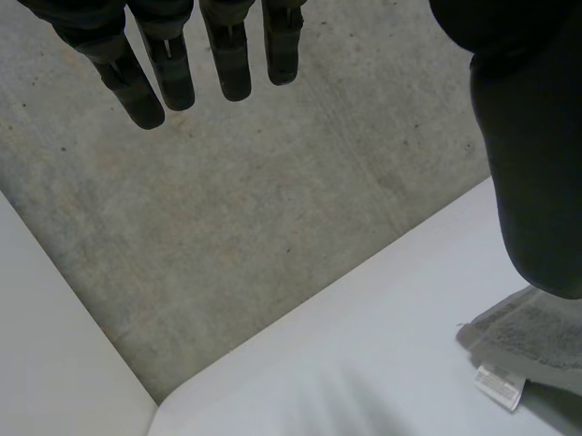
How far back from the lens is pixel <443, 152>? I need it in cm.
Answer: ~73.1 cm
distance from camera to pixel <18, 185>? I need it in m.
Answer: ~0.632 m
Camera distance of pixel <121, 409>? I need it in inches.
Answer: ~22.1 in
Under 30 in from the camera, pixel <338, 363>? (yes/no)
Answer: yes
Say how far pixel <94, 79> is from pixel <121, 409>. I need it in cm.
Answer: ~55.0 cm
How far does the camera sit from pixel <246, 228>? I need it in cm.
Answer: ~68.5 cm
